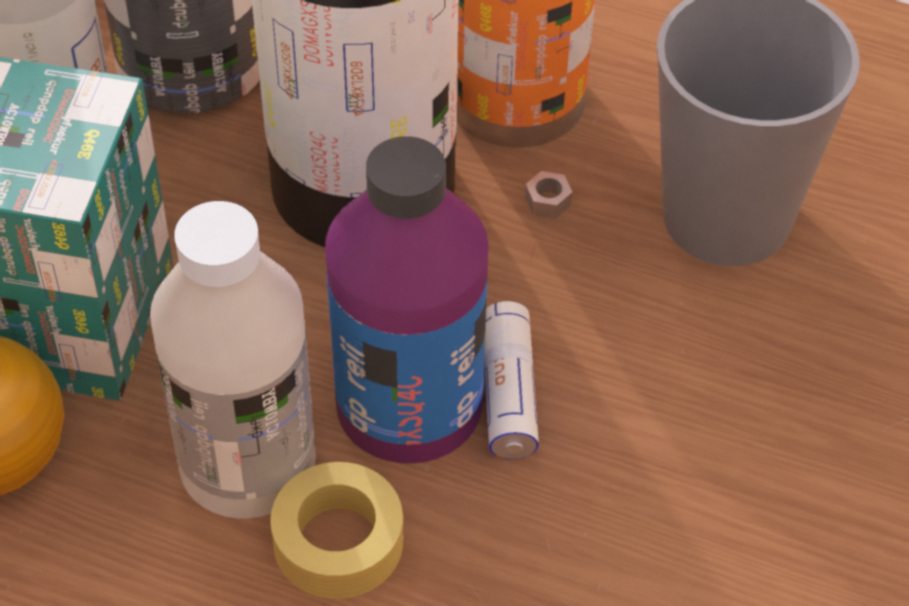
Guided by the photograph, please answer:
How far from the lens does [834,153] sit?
36.59 inches

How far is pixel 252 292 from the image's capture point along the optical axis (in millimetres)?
709

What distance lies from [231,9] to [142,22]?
4.2cm

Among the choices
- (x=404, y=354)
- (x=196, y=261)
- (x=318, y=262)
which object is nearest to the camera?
(x=196, y=261)

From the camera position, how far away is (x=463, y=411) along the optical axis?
0.80m

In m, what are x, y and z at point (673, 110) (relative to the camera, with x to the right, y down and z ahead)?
(0.094, -0.082, 0.818)

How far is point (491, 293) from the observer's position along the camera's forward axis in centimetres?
87.5

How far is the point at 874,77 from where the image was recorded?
3.155 ft

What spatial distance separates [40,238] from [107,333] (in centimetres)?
6.3

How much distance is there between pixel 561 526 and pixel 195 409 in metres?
0.17

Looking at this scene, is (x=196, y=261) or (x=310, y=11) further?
(x=310, y=11)

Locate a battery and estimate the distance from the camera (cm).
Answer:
[509, 382], 81.9 cm

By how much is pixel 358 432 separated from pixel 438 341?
0.08 metres

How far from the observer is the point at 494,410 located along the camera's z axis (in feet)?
2.67

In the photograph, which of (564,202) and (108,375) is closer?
(108,375)

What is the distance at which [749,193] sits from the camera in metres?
0.83

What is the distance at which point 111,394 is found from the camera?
0.83 m

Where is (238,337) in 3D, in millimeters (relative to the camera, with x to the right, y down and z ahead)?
(-81, 13, 712)
